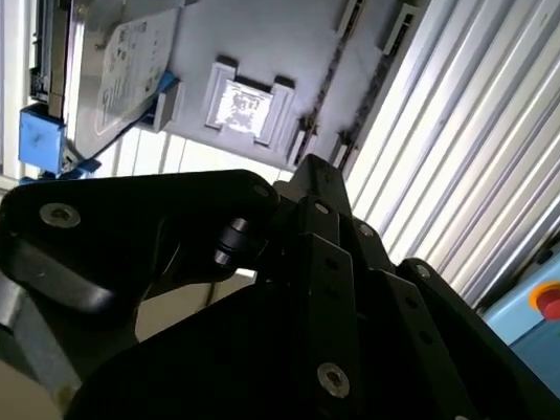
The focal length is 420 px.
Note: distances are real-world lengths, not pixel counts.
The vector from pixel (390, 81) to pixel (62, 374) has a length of 31 centimetres.
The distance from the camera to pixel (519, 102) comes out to 33 centimetres.
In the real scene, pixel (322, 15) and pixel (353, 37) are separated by 3 centimetres, point to point.
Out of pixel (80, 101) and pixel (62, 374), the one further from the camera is pixel (80, 101).
